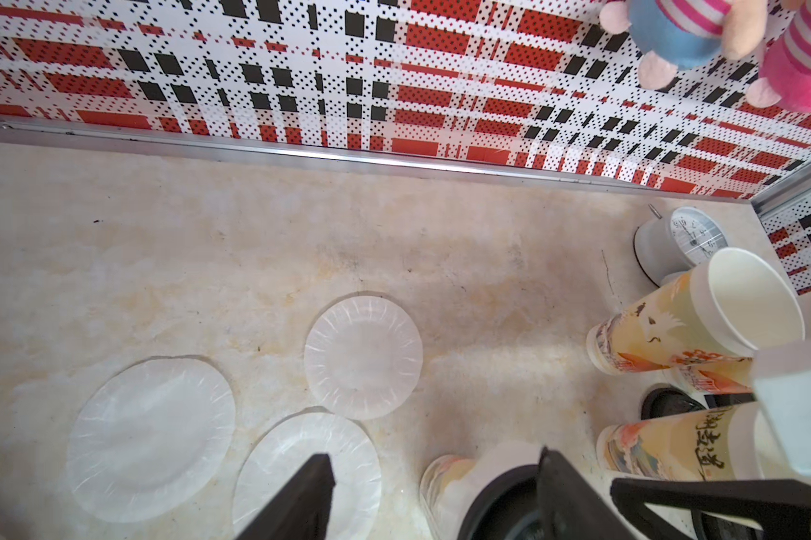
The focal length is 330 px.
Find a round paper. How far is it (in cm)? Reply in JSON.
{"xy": [151, 434], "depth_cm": 27.3}
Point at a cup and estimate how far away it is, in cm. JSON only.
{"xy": [706, 329], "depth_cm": 25.7}
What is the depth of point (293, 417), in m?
0.304
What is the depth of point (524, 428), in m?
0.349
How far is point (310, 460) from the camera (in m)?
0.088
